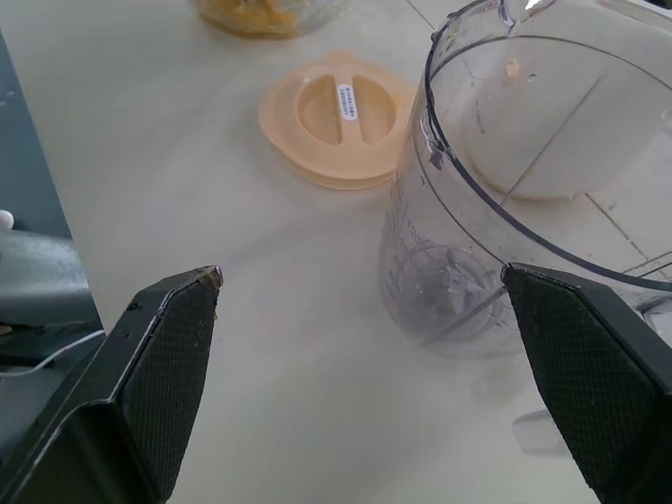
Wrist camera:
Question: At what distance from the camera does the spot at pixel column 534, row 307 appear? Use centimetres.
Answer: Looks like 8.8 cm.

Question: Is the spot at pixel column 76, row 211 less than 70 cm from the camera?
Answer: yes

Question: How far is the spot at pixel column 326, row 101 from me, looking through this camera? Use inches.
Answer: It's roughly 12.8 in from the lens.

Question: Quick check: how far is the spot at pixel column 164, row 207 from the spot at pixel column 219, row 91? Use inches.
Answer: It comes to 4.6 in.

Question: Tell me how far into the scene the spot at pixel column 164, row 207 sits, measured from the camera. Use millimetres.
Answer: 288 mm from the camera.

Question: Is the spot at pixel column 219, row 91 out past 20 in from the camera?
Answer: no

